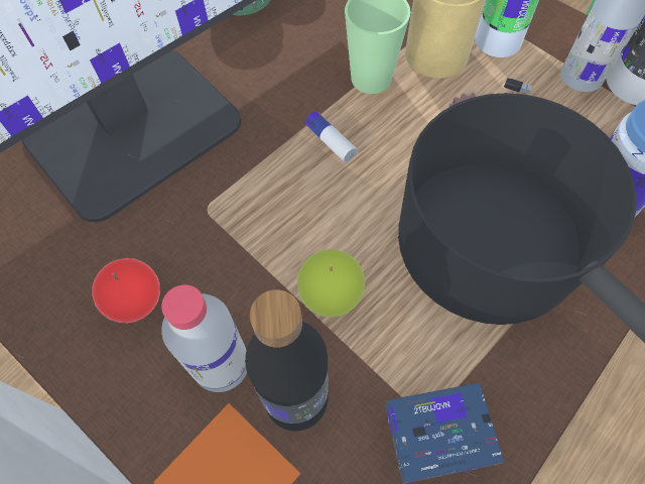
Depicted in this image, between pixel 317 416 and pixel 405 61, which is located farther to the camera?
pixel 405 61

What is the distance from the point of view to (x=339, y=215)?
625 mm

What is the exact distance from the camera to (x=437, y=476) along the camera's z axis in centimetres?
49.7

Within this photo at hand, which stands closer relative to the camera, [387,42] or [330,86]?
[387,42]

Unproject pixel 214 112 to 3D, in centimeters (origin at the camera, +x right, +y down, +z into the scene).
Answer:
(-13.0, -15.5, 68.1)

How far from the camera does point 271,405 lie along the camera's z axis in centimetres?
43.2

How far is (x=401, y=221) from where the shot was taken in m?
0.575

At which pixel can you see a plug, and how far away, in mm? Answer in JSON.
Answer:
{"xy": [517, 86], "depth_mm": 693}

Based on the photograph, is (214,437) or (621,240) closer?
(621,240)

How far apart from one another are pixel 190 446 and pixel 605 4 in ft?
2.017

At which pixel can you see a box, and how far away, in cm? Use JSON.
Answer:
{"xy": [442, 433], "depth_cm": 49.2}

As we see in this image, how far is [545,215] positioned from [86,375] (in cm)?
50.2

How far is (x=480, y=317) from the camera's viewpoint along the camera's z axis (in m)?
0.554

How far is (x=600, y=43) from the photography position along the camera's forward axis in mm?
637

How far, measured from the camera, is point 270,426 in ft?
1.719

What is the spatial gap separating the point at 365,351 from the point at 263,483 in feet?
0.498

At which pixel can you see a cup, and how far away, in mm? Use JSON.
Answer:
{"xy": [375, 46], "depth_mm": 624}

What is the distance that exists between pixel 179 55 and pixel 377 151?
285 mm

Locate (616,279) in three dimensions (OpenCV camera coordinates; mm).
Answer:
(238, 31, 460)

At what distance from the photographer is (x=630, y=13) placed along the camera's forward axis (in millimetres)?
598

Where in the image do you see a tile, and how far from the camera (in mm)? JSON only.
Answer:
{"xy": [229, 456], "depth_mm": 510}
